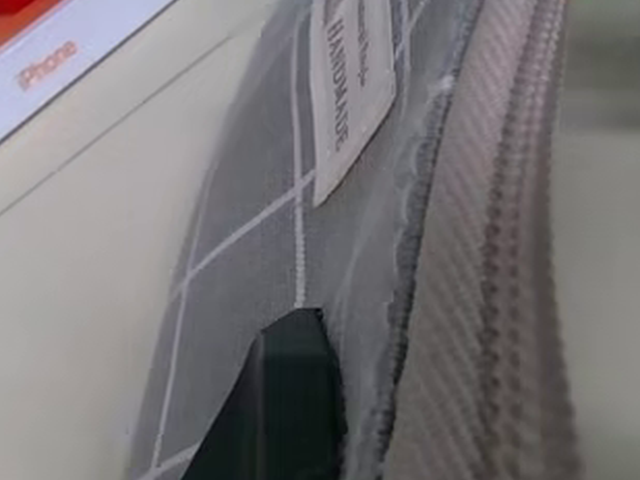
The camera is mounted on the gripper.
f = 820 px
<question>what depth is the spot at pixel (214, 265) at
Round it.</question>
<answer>15 cm.</answer>
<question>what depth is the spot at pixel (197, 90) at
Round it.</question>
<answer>30 cm.</answer>
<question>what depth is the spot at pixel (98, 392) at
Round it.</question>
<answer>19 cm.</answer>
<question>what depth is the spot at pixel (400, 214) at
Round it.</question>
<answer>8 cm.</answer>
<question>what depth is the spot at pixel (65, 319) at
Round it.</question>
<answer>22 cm.</answer>
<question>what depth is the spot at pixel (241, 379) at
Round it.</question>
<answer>8 cm.</answer>
